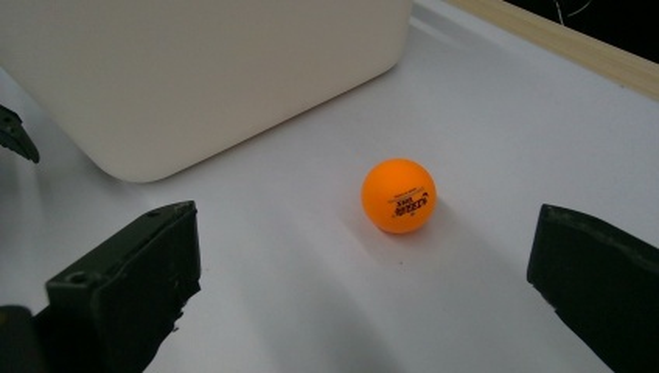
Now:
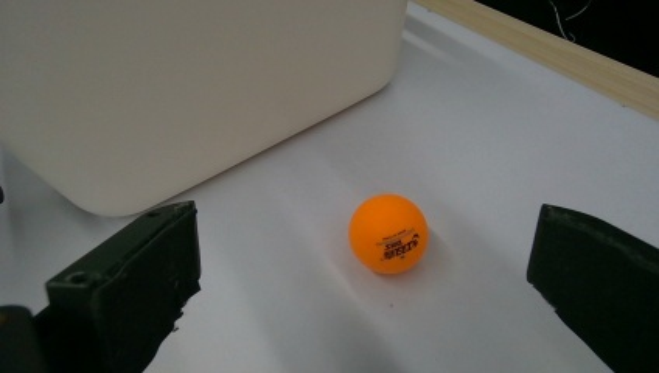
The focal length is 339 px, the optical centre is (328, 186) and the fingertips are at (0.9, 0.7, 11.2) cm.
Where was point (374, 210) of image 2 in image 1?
[386, 171]
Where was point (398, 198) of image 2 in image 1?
[409, 162]
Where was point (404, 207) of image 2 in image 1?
[414, 170]
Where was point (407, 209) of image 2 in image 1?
[417, 171]
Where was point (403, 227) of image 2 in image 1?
[413, 186]
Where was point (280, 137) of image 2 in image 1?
[293, 112]
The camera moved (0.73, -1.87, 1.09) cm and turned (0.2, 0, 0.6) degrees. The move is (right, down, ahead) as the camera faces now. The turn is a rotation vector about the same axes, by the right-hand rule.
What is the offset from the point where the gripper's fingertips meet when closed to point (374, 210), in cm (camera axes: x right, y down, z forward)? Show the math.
Same point in image 1: (386, 171)
Lens distortion: small
With the camera's turn undone = (386, 171) rotated by (-0.2, 0, -0.6) degrees = (386, 172)
Disparity in y = 172 - 210 = -38 px
Pixels from centre = 172 - 186 = -14 px
Depth = (focal length · move down - pixels from centre · move ahead) / disparity = (339 · (-1.87) - (-14) · 1.09) / (-38) = (-633.93 - (-15.26)) / (-38) = -618.67 / (-38) = 16.3 cm
Right of the camera = (x - centre x) · depth / focal length = (374 - 328) · 16.3 / 339 = 2.2 cm
Down from the camera = (y - centre y) · depth / focal length = (210 - 186) · 16.3 / 339 = 1.2 cm
From the fingertips = (right, down, depth) - fingertips = (2.2, 1.2, 16.3) - (0.9, 0.7, 11.2) = (1.3, 0.5, 5.1) cm
Between the fingers? no
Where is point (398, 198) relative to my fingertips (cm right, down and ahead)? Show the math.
Same point in image 1: (409, 162)
Lens distortion: small
With the camera's turn undone = (409, 162) rotated by (-0.2, 0, -0.6) degrees = (409, 162)
Disparity in y = 162 - 198 = -36 px
Pixels from centre = 162 - 186 = -24 px
Depth = (focal length · move down - pixels from centre · move ahead) / disparity = (339 · (-1.87) - (-24) · 1.09) / (-36) = (-633.93 - (-26.16)) / (-36) = -607.77 / (-36) = 16.9 cm
Right of the camera = (x - centre x) · depth / focal length = (398 - 328) · 16.9 / 339 = 3.5 cm
Down from the camera = (y - centre y) · depth / focal length = (198 - 186) · 16.9 / 339 = 0.6 cm
From the fingertips = (right, down, depth) - fingertips = (3.5, 0.6, 16.9) - (0.9, 0.7, 11.2) = (2.6, -0.1, 5.7) cm
Between the fingers? no
